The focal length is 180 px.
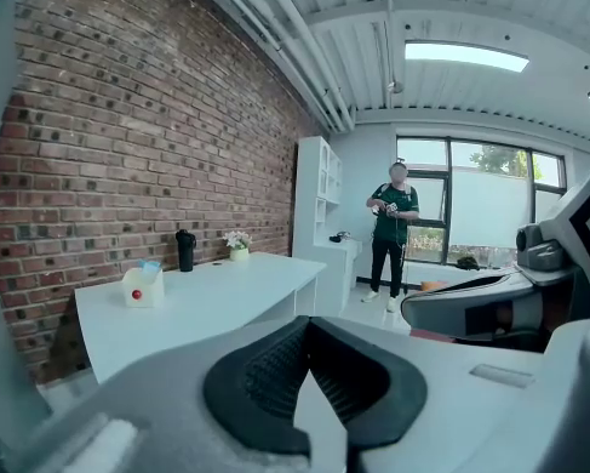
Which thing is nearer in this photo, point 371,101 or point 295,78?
point 295,78

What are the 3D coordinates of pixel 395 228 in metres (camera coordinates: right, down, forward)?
(1.087, -0.081, 1.814)

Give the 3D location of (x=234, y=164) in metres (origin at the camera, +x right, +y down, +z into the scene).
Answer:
(-0.426, -0.500, 1.193)

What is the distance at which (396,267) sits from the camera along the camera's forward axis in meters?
1.894

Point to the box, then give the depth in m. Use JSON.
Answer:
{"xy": [141, 285], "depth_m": 0.473}

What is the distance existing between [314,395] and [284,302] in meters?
0.510

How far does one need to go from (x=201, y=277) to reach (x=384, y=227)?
1809mm

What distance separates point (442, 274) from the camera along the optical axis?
2394 millimetres

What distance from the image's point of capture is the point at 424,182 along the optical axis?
2642mm

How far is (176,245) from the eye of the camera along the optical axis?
89.5 centimetres

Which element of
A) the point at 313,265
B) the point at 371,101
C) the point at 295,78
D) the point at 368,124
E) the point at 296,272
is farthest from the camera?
the point at 368,124

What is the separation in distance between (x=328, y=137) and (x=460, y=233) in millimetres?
2847

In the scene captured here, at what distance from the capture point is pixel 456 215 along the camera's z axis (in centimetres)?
245.5

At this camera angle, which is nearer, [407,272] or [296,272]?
[296,272]

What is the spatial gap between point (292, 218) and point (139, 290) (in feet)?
5.585

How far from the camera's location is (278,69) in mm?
1396

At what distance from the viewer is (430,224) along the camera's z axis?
266.8cm

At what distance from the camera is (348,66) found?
5.274 ft
